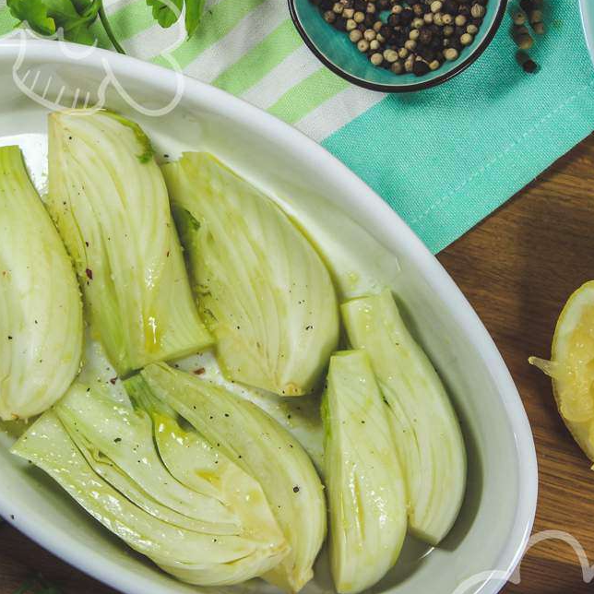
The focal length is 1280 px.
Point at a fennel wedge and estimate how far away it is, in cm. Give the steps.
Position in the image: (156, 488)
Edges: (41, 416), (276, 564)
Apparent span = √((276 - 41)² + (564 - 416)²) = 278 px
Real span ≈ 7.9 cm
Depth = focal length × real span / apparent span = 1280 × 7.9 / 278 = 36.4 cm
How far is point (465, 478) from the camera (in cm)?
36.9
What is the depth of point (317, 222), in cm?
37.7
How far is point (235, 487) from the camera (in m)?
0.362
